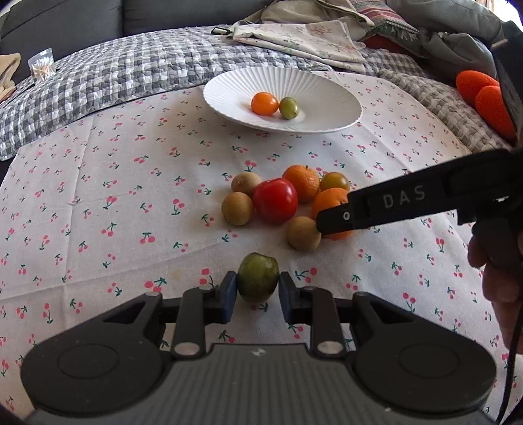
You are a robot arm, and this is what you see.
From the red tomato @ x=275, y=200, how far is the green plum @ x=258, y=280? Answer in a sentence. The vector from the red tomato @ x=275, y=200 to the green plum @ x=258, y=280 has a length of 7.6 cm.
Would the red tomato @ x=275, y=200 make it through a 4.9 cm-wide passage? yes
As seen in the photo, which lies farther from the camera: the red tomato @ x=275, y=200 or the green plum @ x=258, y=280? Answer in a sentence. Out of the red tomato @ x=275, y=200 and the green plum @ x=258, y=280, the one further from the camera is the red tomato.
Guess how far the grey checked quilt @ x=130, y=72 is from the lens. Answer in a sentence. The z-distance from the camera to the grey checked quilt @ x=130, y=72 is 33.3 cm.
